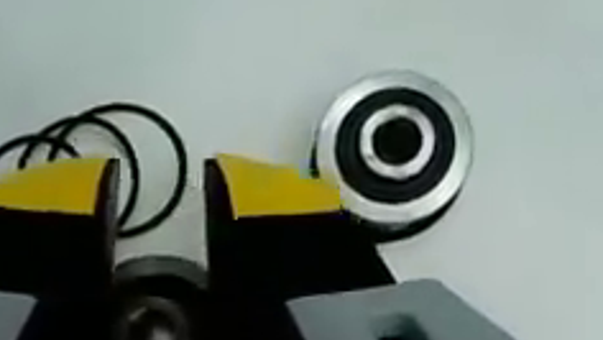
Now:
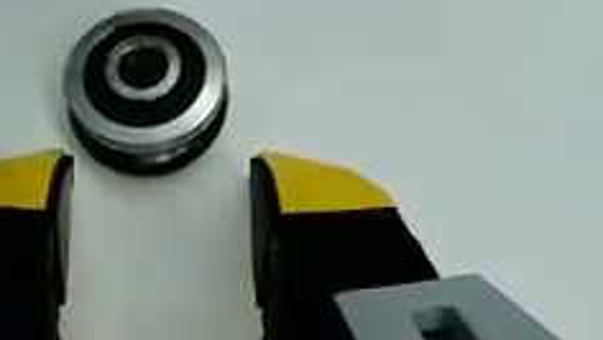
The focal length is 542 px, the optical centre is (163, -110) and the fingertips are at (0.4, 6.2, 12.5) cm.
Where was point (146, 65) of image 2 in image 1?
[402, 141]
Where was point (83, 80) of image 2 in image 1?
[334, 152]
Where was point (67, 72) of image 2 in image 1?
[315, 140]
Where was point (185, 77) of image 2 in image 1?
[438, 152]
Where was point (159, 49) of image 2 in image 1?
[413, 121]
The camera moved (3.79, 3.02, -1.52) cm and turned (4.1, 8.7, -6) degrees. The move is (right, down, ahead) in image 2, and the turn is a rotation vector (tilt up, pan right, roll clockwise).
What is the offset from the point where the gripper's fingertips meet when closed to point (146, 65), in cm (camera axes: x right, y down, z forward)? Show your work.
Same point in image 1: (402, 141)
Lens distortion: too large to triangulate
Depth by eye ~ 13.3 cm
Right of the camera ~ -0.4 cm
Down from the camera ~ 4.5 cm
From the fingertips = (right, down, depth) - fingertips = (-0.4, 4.5, 13.3) - (0.4, 6.2, 12.5) = (-0.8, -1.7, 0.8) cm
If I closed now, would that point be between the fingertips? maybe
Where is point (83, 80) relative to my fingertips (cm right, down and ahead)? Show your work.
Same point in image 1: (334, 152)
Lens distortion: too large to triangulate
Depth by eye ~ 13.2 cm
Right of the camera ~ -2.1 cm
Down from the camera ~ 4.9 cm
From the fingertips = (right, down, depth) - fingertips = (-2.1, 4.9, 13.2) - (0.4, 6.2, 12.5) = (-2.5, -1.3, 0.7) cm
If I closed now, would that point be between the fingertips? maybe
